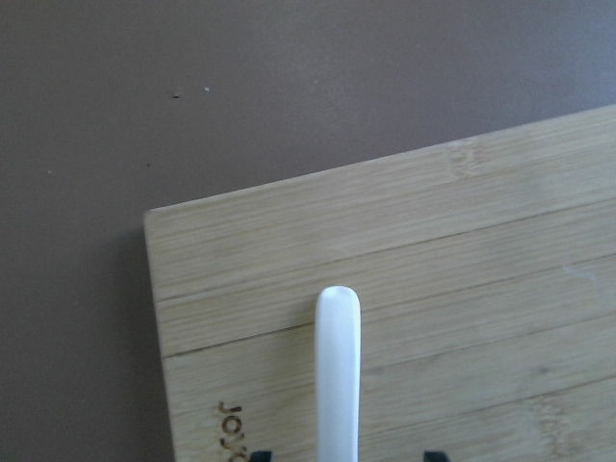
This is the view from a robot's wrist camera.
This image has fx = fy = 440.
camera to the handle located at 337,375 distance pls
15.9 cm.

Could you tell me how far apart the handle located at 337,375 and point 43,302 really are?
14.1 cm.

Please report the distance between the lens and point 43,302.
20.4 cm.

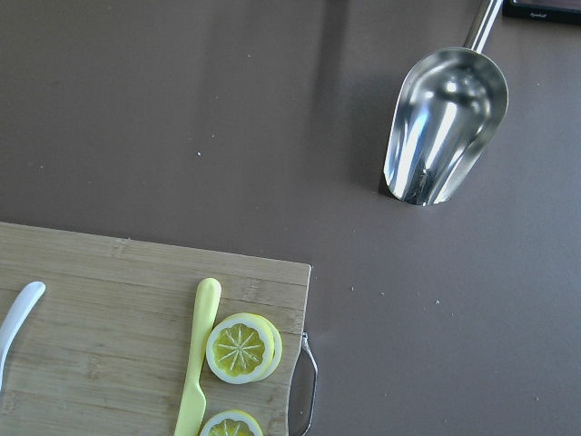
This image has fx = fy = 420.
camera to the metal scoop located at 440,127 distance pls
40.4 cm.

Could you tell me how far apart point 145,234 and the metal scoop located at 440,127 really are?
30.9 cm.

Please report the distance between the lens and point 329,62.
44.5 cm.

